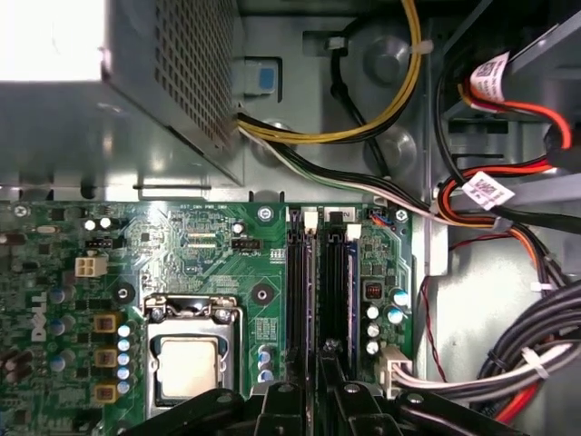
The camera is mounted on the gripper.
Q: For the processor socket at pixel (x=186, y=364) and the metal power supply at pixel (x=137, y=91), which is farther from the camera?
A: The processor socket is further away.
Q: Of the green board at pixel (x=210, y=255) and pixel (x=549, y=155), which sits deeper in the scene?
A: The green board at pixel (x=210, y=255), I'd say.
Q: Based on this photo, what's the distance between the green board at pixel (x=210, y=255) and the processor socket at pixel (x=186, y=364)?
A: My estimate is 5.8 cm.
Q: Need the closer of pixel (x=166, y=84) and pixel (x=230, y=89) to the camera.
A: Pixel (x=166, y=84).
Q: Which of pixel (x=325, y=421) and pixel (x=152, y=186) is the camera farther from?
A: Pixel (x=152, y=186).
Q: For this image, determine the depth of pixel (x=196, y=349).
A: 18.7 cm, roughly.
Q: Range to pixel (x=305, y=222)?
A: Pixel (x=305, y=222) sits about 17.5 cm away.
